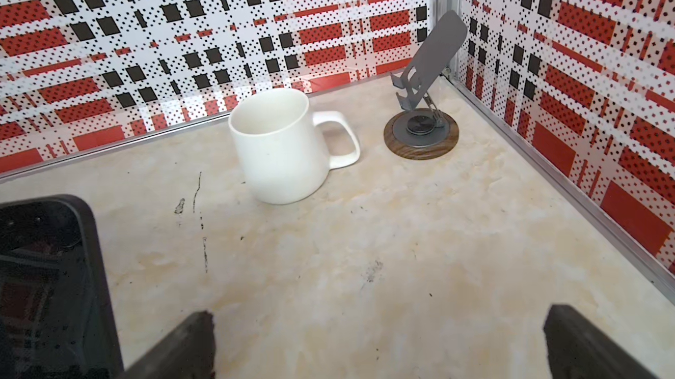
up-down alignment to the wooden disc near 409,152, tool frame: 4.1 inches down
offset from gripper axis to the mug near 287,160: 3.4 inches left, 3.0 inches down
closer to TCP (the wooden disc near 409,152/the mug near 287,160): the mug
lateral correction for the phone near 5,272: left
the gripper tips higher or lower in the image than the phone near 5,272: lower
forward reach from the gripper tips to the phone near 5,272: 1.6 inches
